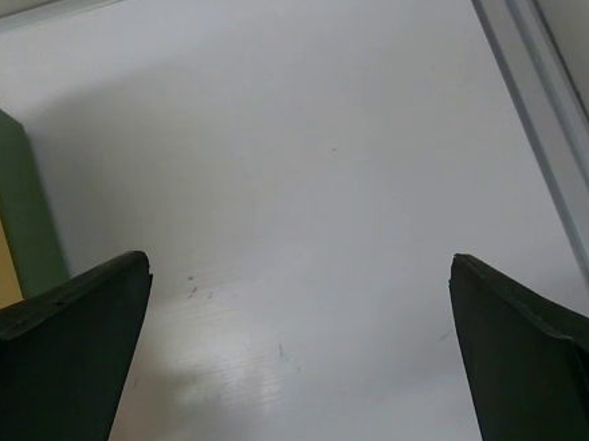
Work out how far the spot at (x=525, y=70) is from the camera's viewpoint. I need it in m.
Estimated at 0.438 m.
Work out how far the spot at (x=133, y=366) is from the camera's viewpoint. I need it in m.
Estimated at 0.417 m.
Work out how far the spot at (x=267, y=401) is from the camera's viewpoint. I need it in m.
Estimated at 0.396 m.
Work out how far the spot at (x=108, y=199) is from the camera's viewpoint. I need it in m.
Estimated at 0.457 m.
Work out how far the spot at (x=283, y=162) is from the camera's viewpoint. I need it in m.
Estimated at 0.442 m.
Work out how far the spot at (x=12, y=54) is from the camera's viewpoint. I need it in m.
Estimated at 0.512 m.
